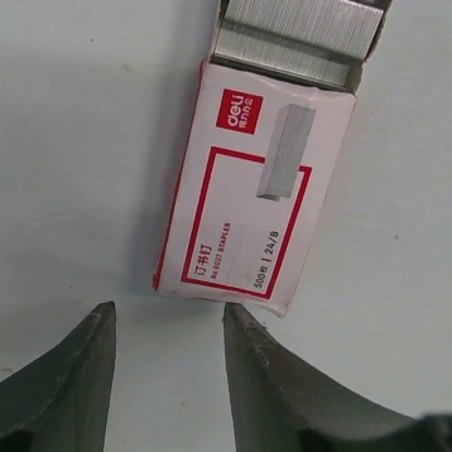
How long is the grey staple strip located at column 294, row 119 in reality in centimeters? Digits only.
2.5
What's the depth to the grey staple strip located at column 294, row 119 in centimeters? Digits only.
12.0
